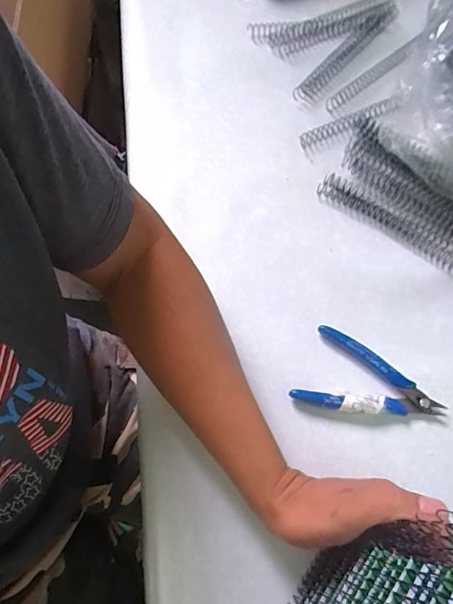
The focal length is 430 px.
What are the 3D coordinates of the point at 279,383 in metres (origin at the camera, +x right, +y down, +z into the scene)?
(0.044, 0.072, 0.361)

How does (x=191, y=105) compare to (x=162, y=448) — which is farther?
(x=191, y=105)

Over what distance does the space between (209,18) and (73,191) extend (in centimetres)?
38.3

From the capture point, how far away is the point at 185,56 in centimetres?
51.7

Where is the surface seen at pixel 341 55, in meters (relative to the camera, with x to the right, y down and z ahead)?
(0.123, -0.259, 0.522)

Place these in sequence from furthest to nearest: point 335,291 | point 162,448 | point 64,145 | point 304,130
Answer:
point 304,130, point 335,291, point 162,448, point 64,145

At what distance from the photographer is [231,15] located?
0.533m

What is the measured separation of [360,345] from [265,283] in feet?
0.326

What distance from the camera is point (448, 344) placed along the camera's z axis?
1.289 ft

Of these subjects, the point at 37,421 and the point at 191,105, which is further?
the point at 191,105

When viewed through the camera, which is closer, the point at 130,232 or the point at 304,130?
the point at 130,232

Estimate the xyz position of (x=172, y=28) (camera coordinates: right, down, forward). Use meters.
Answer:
(-0.062, -0.298, 0.532)

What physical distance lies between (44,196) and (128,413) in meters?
0.276

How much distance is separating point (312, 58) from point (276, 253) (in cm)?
24.0

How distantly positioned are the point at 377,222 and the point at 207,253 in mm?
167

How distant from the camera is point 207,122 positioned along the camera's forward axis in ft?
1.558

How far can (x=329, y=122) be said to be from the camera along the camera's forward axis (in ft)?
1.570

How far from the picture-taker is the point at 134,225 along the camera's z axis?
30.3cm

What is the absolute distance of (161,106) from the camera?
1.606 ft

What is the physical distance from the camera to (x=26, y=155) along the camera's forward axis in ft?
0.723

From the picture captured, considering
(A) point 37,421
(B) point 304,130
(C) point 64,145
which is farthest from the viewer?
(B) point 304,130

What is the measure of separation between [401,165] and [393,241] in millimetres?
75

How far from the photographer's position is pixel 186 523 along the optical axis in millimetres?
308
